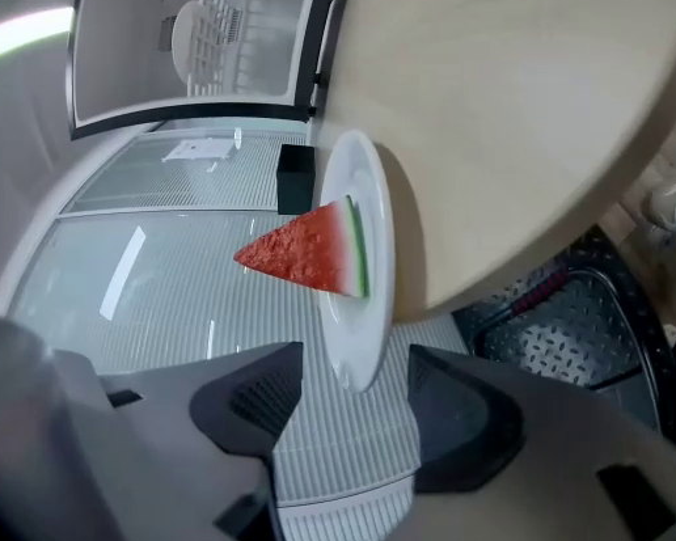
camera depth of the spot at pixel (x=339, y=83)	17.2 centimeters.
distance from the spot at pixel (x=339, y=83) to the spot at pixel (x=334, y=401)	70.5 centimeters.
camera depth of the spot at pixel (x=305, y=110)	24.2 centimeters.
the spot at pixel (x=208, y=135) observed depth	127.3 centimeters.
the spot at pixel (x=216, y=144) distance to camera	120.3 centimeters.
